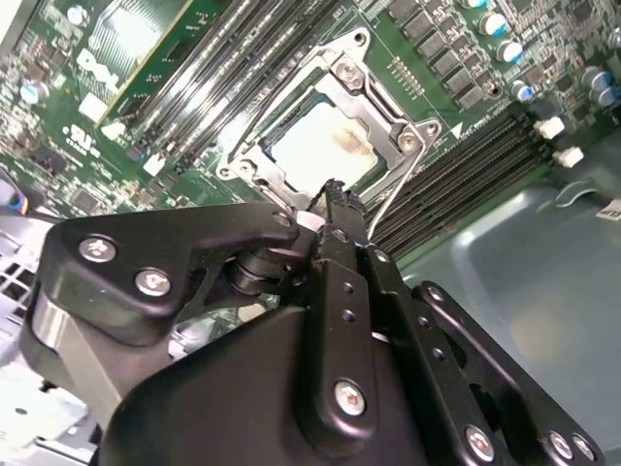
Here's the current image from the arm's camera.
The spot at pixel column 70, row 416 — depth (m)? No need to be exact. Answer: Its depth is about 0.20 m.
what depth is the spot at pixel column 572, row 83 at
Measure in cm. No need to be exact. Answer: The depth is 18 cm.
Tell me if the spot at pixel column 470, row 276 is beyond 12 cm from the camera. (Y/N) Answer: Y
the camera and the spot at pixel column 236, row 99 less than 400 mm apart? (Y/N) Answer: Y
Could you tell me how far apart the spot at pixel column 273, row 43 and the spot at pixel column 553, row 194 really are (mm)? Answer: That's roughly 159 mm.
